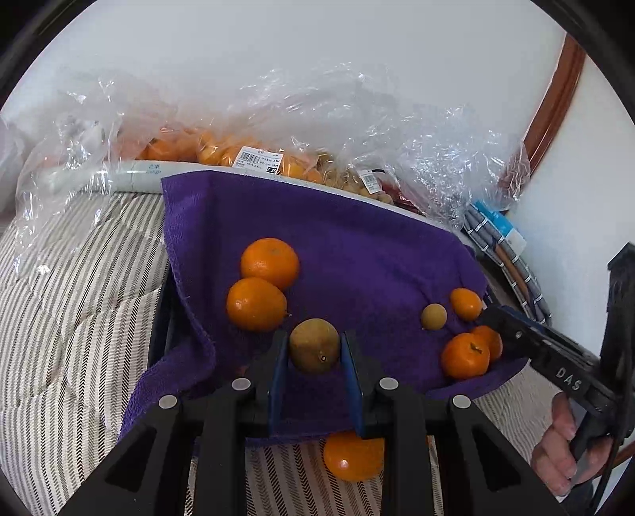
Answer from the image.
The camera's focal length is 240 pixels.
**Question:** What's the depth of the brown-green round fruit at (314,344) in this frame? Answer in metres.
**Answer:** About 0.109 m.

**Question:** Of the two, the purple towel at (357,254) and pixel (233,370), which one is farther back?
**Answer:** The purple towel at (357,254) is the more distant one.

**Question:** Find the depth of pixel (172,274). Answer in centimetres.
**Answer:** About 11.8 cm from the camera.

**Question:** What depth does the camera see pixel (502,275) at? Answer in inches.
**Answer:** Approximately 13.8 in.

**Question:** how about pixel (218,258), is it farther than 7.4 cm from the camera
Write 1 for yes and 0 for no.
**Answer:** 1

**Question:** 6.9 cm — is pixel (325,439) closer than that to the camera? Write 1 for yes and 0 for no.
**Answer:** 0

